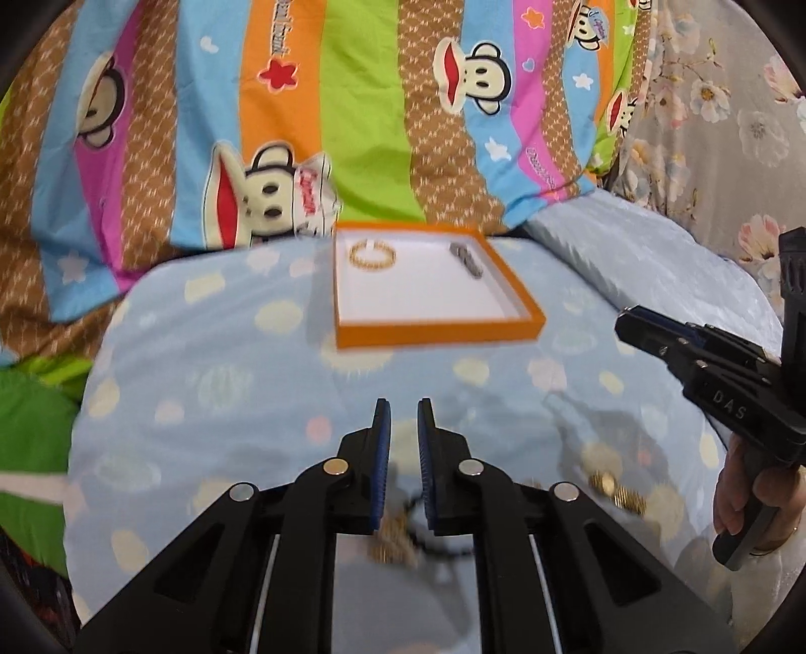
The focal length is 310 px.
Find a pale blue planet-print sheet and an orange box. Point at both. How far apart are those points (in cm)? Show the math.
Pale blue planet-print sheet: pixel (219, 380), depth ≈ 22.1 cm
Orange box: pixel (426, 298), depth ≈ 34.0 cm
Offset in the image plane ≈ 19.3 cm
Depth offset = 34.0 − 22.1 = 11.9 cm
Distance = √(offset in the image plane² + depth offset²) = √(19.3² + 11.9²) = 22.7 cm
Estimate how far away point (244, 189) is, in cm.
36.3
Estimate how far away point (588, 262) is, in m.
0.422
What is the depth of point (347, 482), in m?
0.072
